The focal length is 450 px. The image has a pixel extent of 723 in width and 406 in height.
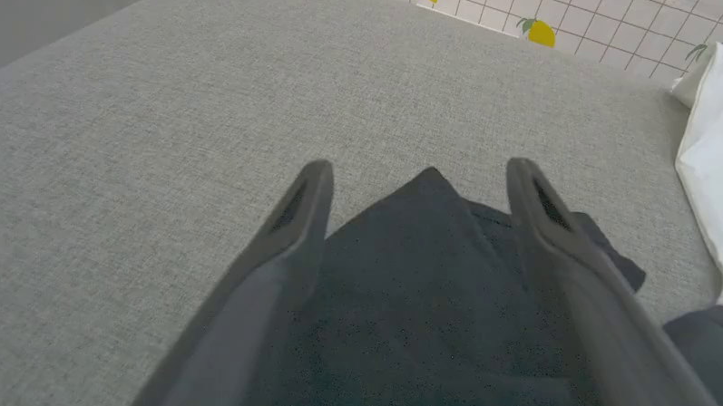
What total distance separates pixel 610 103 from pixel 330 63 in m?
0.194

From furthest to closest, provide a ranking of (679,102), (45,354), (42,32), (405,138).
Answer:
(42,32) → (679,102) → (405,138) → (45,354)

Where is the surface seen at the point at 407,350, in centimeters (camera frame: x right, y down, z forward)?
(1.6, 5.0, 15.9)

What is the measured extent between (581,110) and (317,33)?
189 mm

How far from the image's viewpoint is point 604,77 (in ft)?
1.045

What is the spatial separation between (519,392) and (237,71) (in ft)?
0.743

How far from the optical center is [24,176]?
20.7 cm

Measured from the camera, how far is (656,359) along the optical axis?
0.203 ft

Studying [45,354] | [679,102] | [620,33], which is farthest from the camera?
[620,33]

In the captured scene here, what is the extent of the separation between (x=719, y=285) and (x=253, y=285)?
21.4 cm

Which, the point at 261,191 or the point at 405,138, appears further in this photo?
the point at 405,138

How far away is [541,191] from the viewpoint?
0.316 feet

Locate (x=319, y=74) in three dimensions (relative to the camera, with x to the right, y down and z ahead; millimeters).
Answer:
(-26, -80, 272)

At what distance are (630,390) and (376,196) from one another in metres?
0.154

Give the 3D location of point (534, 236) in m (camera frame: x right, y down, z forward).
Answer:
(0.035, 0.007, 0.087)

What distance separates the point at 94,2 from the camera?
0.977 metres

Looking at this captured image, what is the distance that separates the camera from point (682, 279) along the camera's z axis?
191mm

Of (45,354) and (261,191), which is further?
(261,191)

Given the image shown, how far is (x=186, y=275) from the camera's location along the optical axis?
179 millimetres

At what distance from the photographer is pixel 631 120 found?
273 mm

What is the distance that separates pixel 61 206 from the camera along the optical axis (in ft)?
0.646

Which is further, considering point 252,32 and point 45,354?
point 252,32

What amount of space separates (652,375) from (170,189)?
19.3cm
